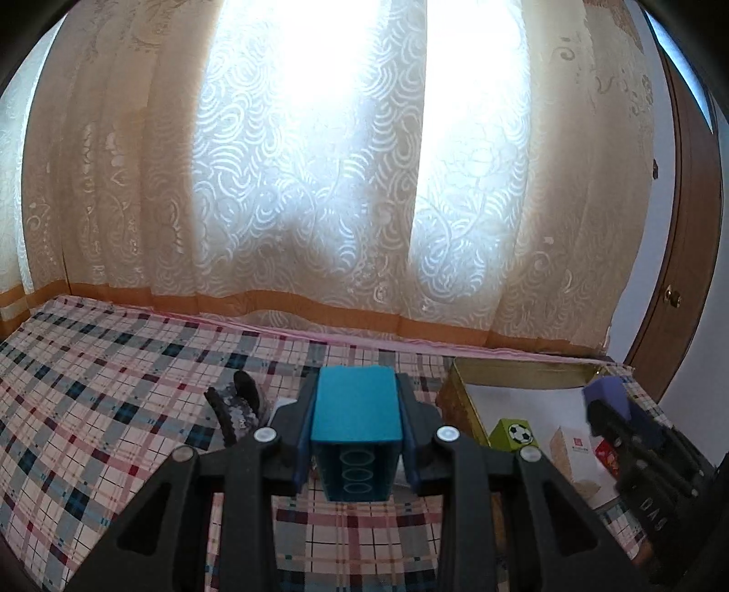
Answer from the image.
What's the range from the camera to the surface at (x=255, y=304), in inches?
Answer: 14.8 inches, roughly.
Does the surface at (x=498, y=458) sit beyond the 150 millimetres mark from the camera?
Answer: no
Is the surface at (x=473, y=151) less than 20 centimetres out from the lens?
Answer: no
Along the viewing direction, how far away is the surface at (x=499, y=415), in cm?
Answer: Around 25.9 centimetres.
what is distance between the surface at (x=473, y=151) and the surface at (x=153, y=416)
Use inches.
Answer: roughly 16.9 inches
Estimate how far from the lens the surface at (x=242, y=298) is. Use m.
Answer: 0.361 metres.
